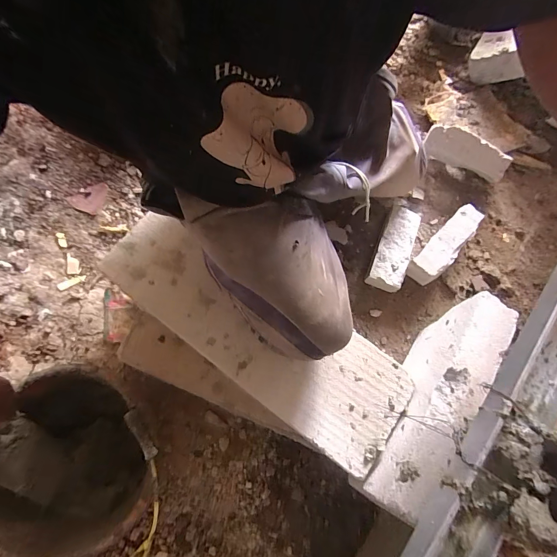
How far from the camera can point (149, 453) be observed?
52.1cm

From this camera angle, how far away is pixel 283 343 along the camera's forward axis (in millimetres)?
510

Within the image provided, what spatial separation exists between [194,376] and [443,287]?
564mm

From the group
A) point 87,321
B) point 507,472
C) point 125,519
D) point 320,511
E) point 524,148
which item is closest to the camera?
point 507,472

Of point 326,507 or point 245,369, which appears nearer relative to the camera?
point 245,369

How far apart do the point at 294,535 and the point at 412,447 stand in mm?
325

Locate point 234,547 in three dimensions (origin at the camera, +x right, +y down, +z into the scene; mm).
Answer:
(-83, 510, 662)

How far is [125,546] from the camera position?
0.656 m

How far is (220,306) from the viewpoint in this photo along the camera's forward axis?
0.620 m

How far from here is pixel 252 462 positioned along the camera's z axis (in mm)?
697

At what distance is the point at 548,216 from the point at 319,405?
2.266ft

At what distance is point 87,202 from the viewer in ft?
2.646

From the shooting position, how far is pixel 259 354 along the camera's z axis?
0.598 m

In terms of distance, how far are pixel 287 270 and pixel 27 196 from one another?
0.675m

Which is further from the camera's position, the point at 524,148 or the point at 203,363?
the point at 524,148

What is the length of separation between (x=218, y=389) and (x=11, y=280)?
51.1cm

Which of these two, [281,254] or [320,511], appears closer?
[281,254]

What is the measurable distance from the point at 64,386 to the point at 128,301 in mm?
210

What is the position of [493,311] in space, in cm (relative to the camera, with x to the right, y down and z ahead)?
(36.0, 5.5, 58.2)

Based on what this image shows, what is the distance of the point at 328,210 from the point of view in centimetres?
79.7

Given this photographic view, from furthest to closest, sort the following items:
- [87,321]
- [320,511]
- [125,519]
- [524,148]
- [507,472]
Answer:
[524,148], [87,321], [320,511], [125,519], [507,472]

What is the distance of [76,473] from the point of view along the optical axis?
0.587m

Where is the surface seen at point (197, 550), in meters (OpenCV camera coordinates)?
(-0.153, 0.515, 0.660)
